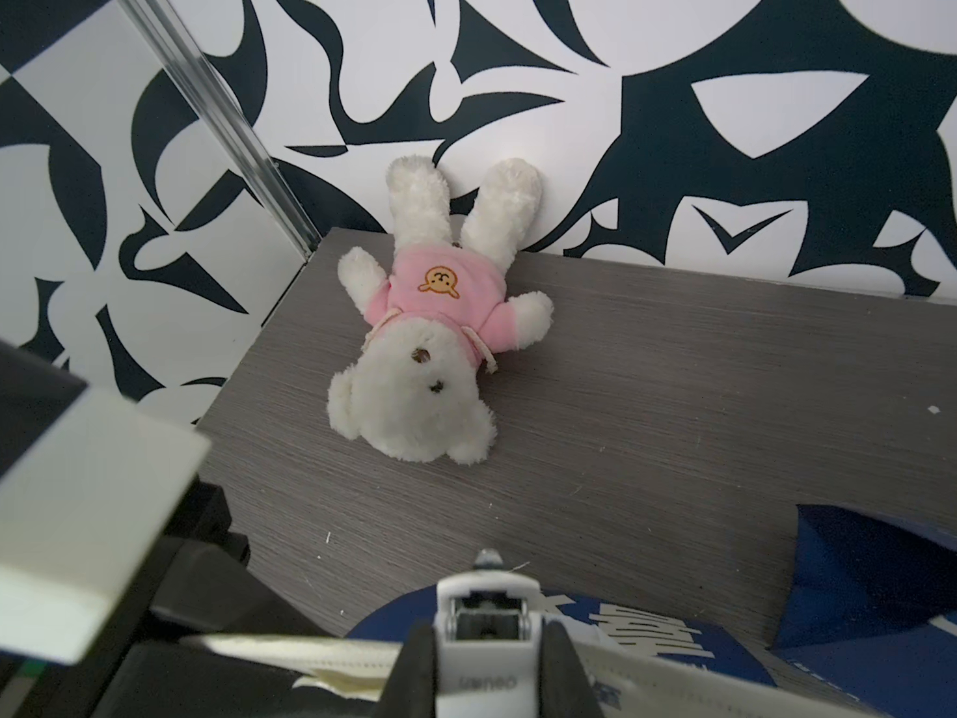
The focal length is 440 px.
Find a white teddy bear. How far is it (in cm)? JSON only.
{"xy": [432, 338], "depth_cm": 37.0}
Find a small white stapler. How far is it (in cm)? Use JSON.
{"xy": [486, 668], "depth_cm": 7.7}
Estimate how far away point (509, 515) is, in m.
0.391
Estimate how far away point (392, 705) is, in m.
0.070
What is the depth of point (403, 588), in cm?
38.3
